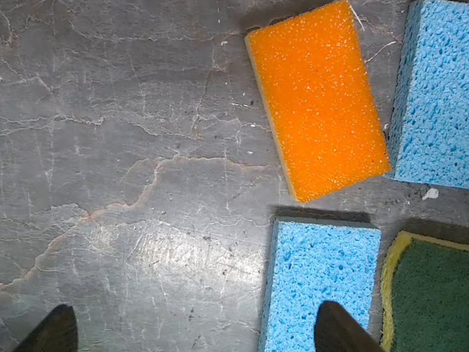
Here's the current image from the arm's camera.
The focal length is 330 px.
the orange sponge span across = 7.0 centimetres
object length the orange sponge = 11.1 centimetres
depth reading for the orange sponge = 22.3 centimetres
